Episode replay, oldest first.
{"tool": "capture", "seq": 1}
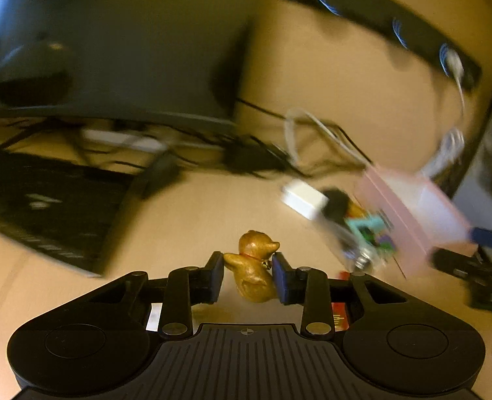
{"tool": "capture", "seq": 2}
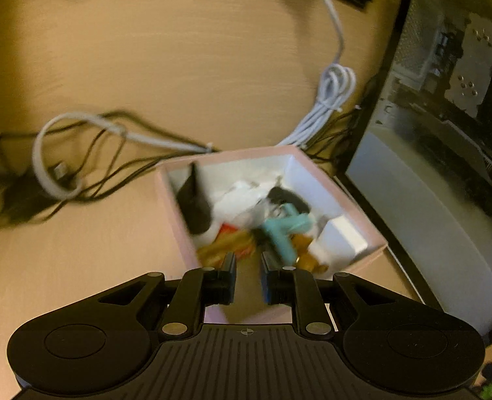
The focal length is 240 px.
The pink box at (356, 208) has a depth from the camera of 0.27 meters.
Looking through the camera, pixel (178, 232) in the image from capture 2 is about 0.23 meters away.
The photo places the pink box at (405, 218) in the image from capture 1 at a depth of 0.30 meters.
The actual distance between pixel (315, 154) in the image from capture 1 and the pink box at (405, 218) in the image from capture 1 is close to 0.23 meters.
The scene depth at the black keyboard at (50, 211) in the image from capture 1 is 0.20 meters.
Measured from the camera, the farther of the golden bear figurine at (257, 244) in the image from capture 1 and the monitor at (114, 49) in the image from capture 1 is the monitor.
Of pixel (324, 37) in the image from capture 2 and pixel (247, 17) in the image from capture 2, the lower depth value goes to pixel (247, 17) in the image from capture 2.
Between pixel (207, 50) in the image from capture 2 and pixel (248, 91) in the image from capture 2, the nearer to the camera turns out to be pixel (207, 50) in the image from capture 2.
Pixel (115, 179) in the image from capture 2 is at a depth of 0.33 meters.
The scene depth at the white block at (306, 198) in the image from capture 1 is 0.34 meters.
